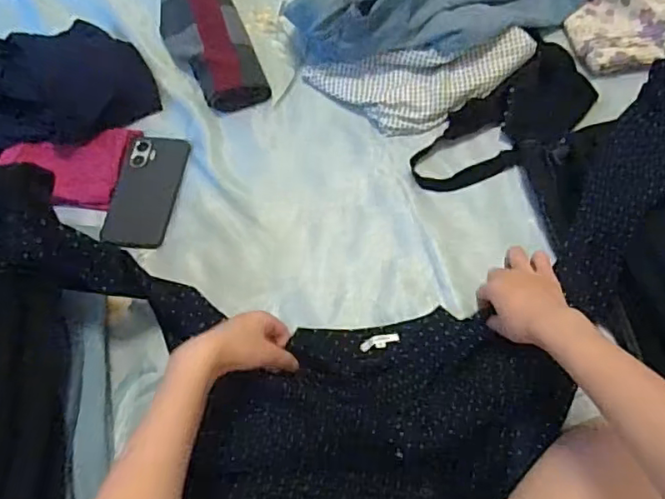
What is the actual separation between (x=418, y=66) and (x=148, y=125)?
0.384 meters

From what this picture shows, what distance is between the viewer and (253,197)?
0.765 meters

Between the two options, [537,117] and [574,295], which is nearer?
[574,295]

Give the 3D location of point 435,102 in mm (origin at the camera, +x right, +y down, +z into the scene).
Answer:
(141, -201, 772)

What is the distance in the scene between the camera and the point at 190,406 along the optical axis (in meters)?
0.484

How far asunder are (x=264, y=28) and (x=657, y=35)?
0.569 meters

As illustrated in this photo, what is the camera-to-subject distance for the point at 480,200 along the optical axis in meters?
0.712

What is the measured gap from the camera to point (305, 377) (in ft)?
1.999

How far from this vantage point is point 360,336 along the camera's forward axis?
64.7 centimetres

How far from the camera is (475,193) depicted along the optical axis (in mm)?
718

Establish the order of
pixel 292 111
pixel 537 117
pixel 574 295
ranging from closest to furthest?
pixel 574 295
pixel 537 117
pixel 292 111

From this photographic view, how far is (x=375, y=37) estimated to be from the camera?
2.500ft

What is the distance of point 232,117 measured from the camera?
2.701 ft

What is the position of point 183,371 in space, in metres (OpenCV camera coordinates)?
(-0.121, 0.101, 0.494)

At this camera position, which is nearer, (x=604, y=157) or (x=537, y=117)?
(x=604, y=157)

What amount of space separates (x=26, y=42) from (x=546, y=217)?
2.440 ft

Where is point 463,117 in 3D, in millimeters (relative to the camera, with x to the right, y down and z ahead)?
(178, -178, 761)

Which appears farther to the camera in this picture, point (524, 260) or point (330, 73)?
point (330, 73)

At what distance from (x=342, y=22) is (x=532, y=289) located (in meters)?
0.435

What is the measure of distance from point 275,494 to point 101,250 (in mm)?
306

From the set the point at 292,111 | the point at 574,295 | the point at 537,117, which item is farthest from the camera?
the point at 292,111

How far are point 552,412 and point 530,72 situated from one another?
1.510 ft

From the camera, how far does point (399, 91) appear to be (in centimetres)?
79.1
